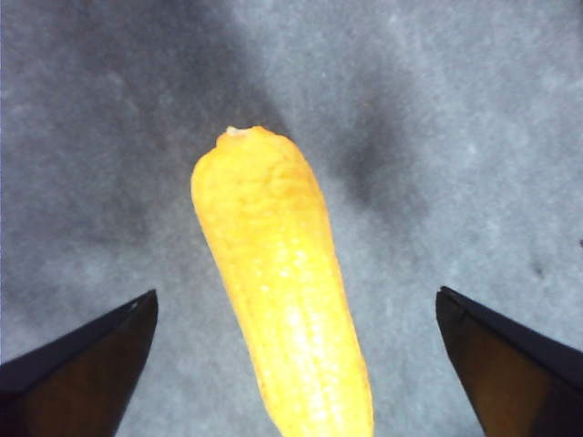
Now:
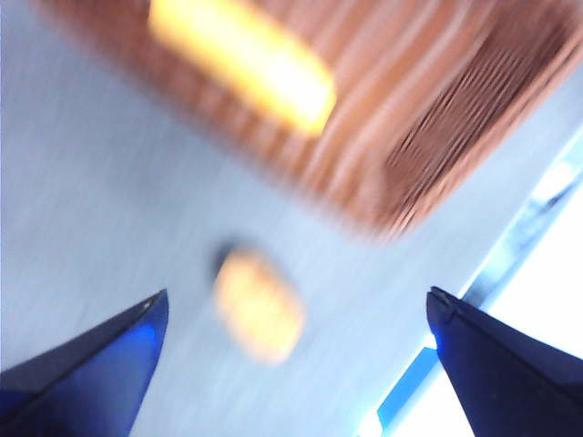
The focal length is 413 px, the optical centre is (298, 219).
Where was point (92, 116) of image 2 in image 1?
[311, 75]
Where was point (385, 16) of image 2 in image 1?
out of view
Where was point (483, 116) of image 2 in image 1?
out of view
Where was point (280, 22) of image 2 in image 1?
out of view
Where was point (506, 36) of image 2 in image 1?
out of view
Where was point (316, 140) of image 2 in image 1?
out of view
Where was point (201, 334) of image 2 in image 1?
out of view
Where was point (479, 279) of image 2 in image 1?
out of view
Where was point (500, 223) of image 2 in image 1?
out of view
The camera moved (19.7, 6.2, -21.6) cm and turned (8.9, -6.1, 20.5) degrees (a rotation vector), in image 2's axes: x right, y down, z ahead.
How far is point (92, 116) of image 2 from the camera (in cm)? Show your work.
In image 1: (311, 75)
Lens distortion: small
Without the rotation = (311, 75) rotated by (-8.9, 6.1, -20.5) degrees = (315, 139)
Parallax in x = 315 - 92 = 223 px
Pixels from centre = 315 - 298 = 17 px
Depth = (focal length * move right - pixels from centre * move ahead) / parallax = (413 * 19.7 - 17 * (-21.6)) / 223 = (8136.1 - (-367.2)) / 223 = 8503.3 / 223 = 38.1 cm
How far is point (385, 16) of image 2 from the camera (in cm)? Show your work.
In image 1: out of view, so can't triangulate
Depth: about 33.7 cm
